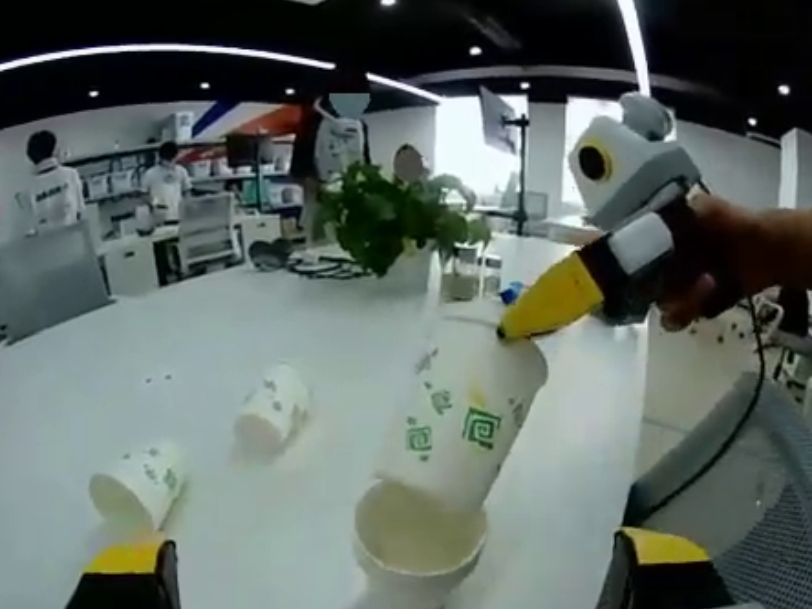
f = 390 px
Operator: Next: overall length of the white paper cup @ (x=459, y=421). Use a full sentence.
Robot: Taking its longest dimension, the white paper cup @ (x=459, y=421) measures about 7.6 centimetres.
